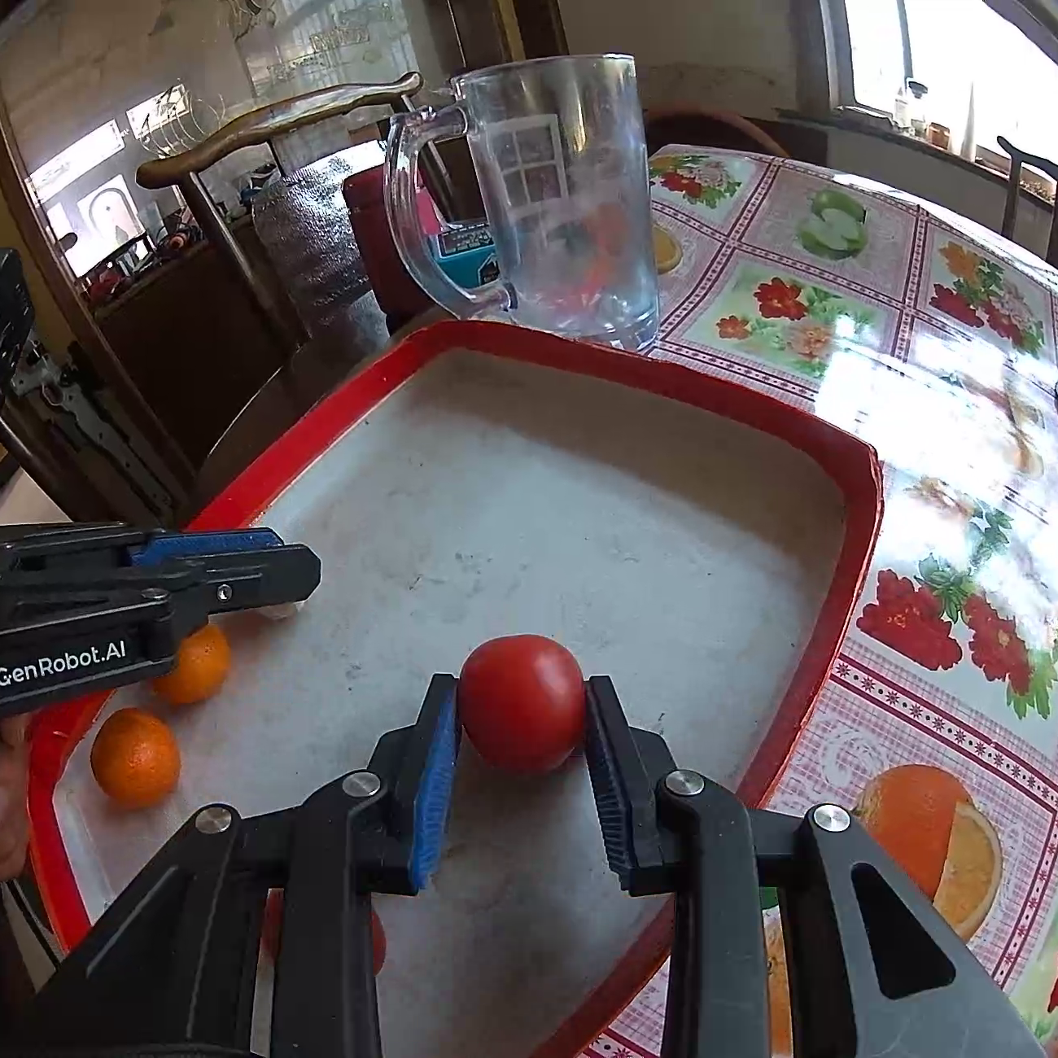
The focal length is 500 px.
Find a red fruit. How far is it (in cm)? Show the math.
Pixel: (520, 696)
Opposite edges: (520, 635), (520, 771)
Span in the image = 771 - 635 = 136 px
Actual span ≈ 3.2 cm
Distance = focal length * actual span / span in the image = 500 * 3.2 / 136 = 11.8 cm
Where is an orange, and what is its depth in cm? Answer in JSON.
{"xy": [199, 670], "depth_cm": 14.4}
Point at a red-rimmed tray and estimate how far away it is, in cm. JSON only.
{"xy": [497, 479], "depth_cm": 18.9}
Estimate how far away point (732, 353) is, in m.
0.220
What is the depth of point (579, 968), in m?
0.091
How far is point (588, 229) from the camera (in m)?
0.181
